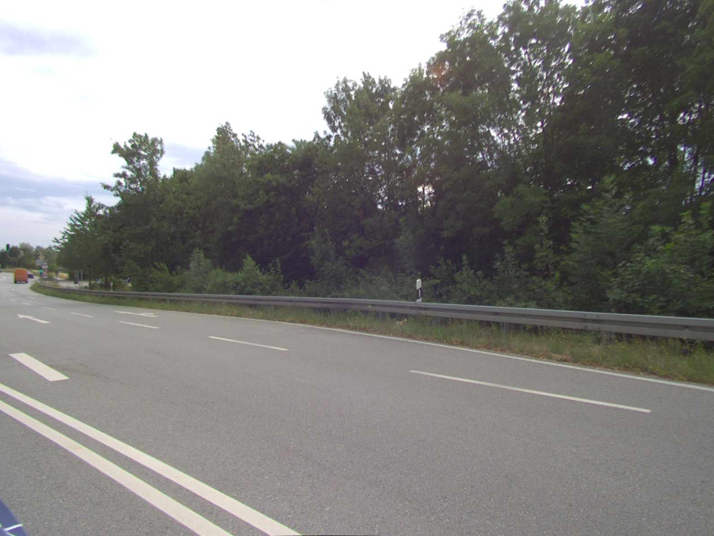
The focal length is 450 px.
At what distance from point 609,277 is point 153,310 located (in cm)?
1856

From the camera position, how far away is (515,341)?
9.08 m

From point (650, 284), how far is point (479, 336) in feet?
10.8

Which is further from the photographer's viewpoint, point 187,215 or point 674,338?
point 187,215

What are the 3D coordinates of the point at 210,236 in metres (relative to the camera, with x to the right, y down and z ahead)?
(-12.18, -2.54, 36.21)

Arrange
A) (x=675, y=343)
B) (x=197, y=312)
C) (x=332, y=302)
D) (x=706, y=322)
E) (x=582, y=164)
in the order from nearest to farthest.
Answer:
(x=706, y=322) < (x=675, y=343) < (x=332, y=302) < (x=582, y=164) < (x=197, y=312)

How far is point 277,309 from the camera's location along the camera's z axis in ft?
52.9

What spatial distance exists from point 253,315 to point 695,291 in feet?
41.6

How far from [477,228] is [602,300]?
9.75m

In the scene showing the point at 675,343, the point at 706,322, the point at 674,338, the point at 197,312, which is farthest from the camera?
the point at 197,312

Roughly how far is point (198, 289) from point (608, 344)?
63.7 ft

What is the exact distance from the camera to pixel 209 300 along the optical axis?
19334 mm

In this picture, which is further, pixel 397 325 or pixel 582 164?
pixel 582 164

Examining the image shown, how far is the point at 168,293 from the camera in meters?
25.7

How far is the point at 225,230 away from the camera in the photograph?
102ft

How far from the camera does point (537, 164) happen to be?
61.9 feet

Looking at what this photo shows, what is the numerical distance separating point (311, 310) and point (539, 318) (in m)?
8.08

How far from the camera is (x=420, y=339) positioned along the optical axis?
10.1m

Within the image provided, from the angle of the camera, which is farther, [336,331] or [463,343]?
[336,331]

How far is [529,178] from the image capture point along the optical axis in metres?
15.1

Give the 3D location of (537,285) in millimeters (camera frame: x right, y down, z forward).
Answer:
(4579, 431, 11642)

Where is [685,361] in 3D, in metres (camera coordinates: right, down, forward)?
(4.68, 1.30, 6.68)

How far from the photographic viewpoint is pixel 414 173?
67.4 feet
